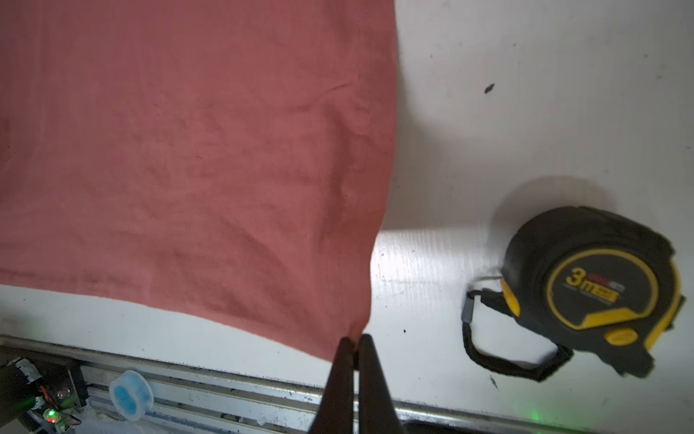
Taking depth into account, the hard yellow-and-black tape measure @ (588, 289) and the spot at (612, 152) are 69 millimeters apart.
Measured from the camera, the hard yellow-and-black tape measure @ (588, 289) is 111 millimeters away.
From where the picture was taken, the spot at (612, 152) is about 125 millimeters away.
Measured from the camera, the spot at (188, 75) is 163 millimeters away.
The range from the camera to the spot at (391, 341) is 180 millimeters.
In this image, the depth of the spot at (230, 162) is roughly 166 millimeters.
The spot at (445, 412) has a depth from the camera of 180 millimeters.
